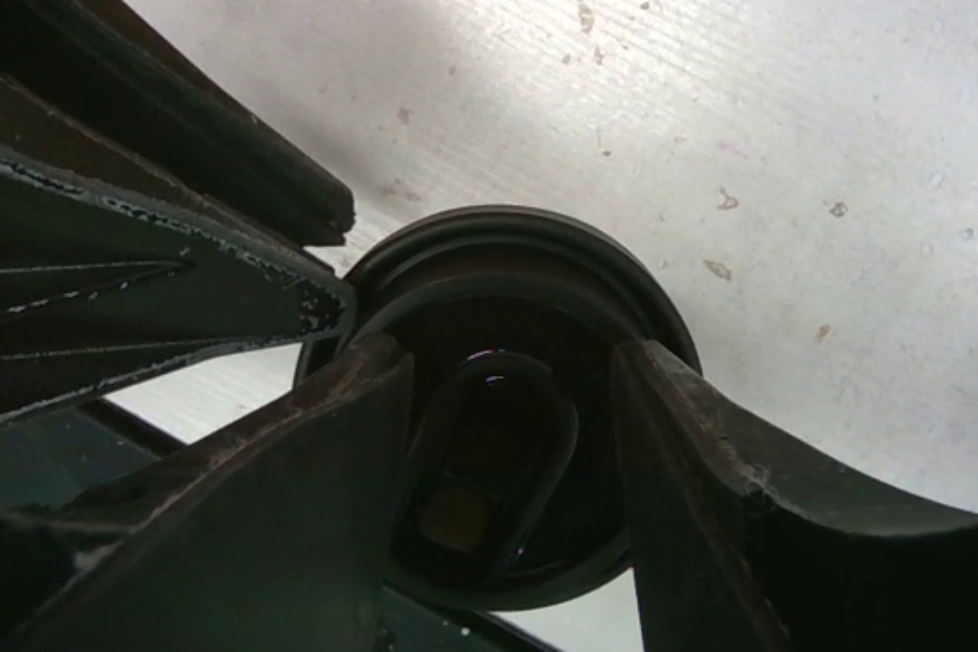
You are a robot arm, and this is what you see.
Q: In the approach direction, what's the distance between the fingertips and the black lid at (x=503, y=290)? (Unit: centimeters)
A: Still 0.8 centimeters.
